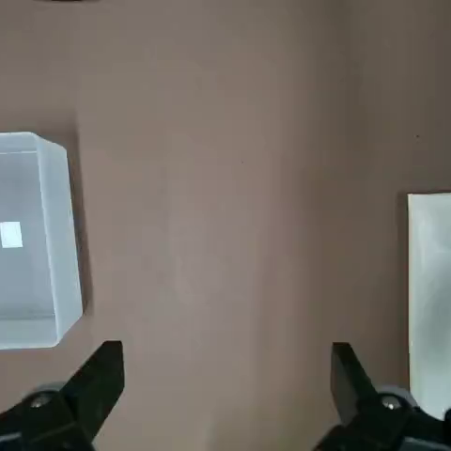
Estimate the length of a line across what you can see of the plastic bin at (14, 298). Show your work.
Actual size ≈ 32.5 cm
Opposite edges: (6, 134), (15, 348)
Size in pixels = √((15 - 6)² + (348 - 134)²) = 214 px
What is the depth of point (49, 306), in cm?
64.8
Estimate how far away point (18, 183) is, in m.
0.62
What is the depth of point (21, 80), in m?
0.60
